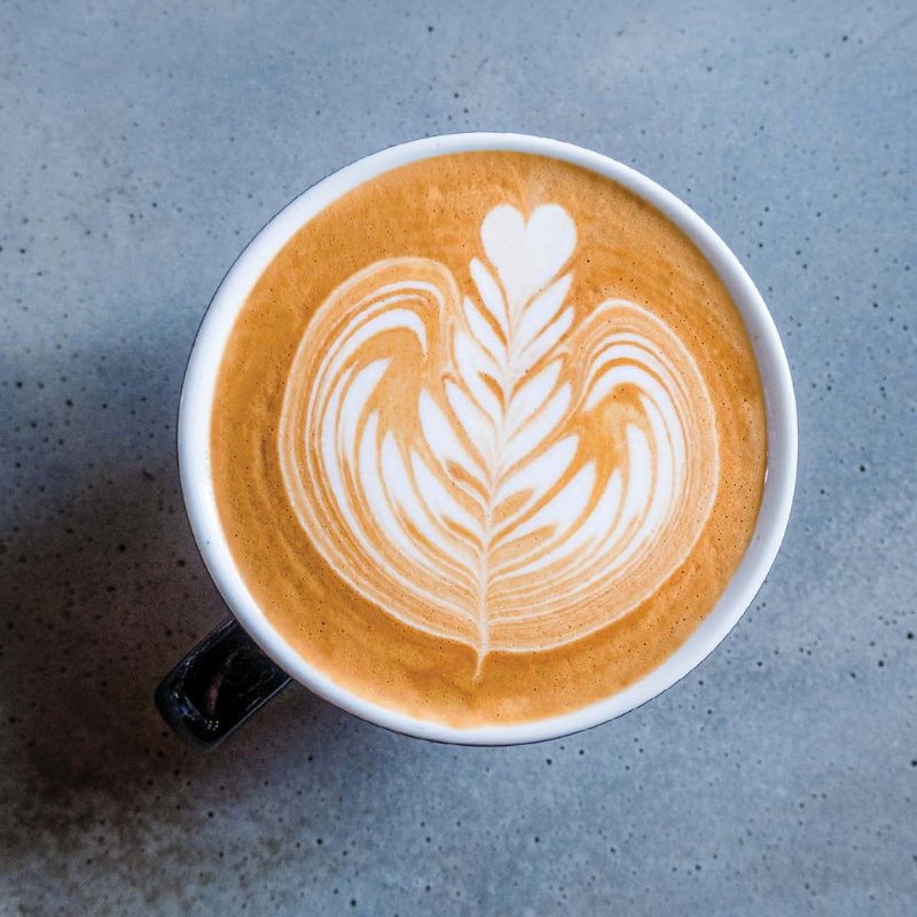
[request] Ignore everything else; how wide is the coffee cup?
[reply] 3.8 in.
[request] Please report the distance between the lens and the coffee cup.
[reply] 9.8 in.
